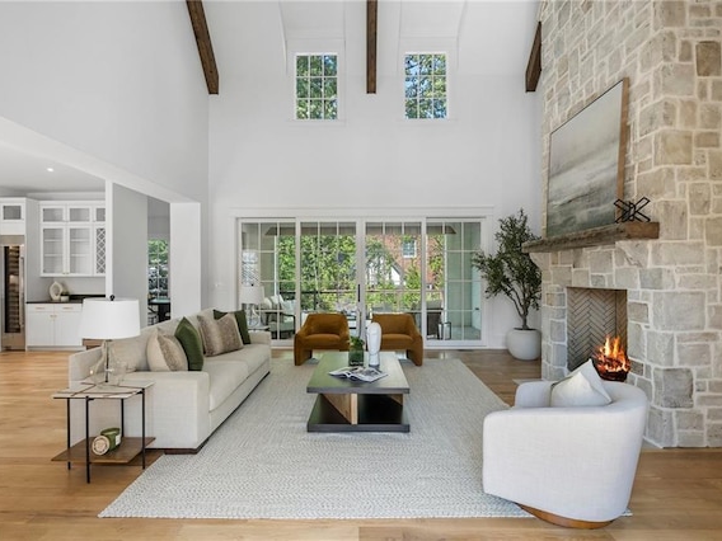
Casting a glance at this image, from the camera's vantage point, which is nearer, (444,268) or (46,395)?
(46,395)

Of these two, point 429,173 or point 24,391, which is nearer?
point 24,391

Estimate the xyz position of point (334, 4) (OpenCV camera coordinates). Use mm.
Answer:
(-392, -3991, 6737)

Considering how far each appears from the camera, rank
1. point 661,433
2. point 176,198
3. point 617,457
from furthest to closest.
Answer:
point 176,198 > point 661,433 > point 617,457

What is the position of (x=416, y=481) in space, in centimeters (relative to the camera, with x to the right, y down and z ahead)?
(34, 129, 275)

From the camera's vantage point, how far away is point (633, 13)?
359 centimetres

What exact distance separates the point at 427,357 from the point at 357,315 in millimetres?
1356

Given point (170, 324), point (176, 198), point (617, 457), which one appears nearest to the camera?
point (617, 457)

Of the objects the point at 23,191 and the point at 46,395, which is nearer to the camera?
the point at 46,395

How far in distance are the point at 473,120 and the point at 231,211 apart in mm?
4145

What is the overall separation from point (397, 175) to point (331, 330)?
270cm

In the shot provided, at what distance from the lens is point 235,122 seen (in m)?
7.24

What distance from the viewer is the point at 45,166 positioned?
6061 mm

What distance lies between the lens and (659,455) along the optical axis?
3200 millimetres

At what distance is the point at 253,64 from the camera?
23.4 feet

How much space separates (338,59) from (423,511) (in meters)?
6.72

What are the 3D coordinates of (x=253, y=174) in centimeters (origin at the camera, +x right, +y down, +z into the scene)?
(-173, -155, 724)

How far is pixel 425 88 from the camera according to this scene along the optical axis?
7292 millimetres

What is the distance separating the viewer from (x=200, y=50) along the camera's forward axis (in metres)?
6.71

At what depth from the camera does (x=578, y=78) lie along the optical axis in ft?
14.8

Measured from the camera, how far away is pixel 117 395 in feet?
9.30

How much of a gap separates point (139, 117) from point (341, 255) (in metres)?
3.53

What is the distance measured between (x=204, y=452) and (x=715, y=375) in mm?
3758
